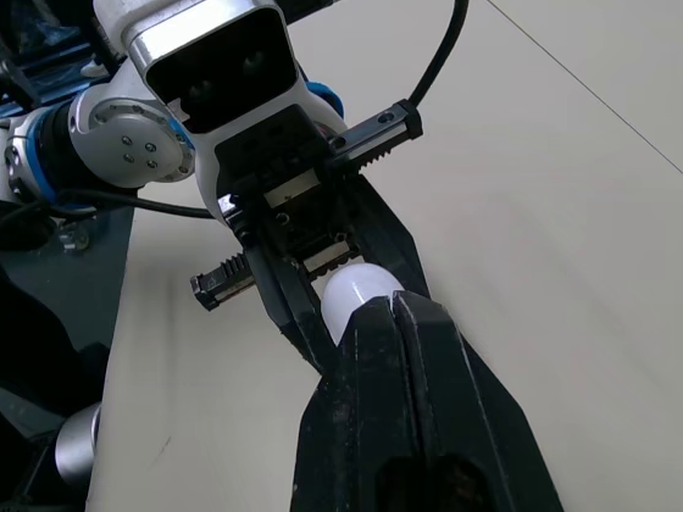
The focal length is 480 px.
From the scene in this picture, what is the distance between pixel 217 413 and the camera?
0.862 feet

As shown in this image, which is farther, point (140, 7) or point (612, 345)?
point (612, 345)

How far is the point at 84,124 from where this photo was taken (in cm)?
24.7

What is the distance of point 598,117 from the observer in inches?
13.48

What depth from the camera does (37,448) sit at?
387mm

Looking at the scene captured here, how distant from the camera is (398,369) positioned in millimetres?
68

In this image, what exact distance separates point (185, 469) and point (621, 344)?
0.766ft

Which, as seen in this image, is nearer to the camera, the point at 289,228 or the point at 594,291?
the point at 289,228

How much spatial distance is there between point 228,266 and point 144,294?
0.188 metres

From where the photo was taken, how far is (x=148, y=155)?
0.259 m

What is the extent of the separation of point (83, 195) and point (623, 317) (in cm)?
30.2

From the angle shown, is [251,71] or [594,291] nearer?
[251,71]

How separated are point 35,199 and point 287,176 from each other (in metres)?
0.197

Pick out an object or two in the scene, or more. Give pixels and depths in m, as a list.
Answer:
- case (359, 290): 0.108 m

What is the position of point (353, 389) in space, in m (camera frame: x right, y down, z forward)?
(0.002, 0.018, 0.066)

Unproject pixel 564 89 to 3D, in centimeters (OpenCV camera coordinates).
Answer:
(17.5, -13.1, 37.0)

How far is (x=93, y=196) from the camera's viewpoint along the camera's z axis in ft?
0.885

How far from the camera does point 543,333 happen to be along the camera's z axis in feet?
0.821
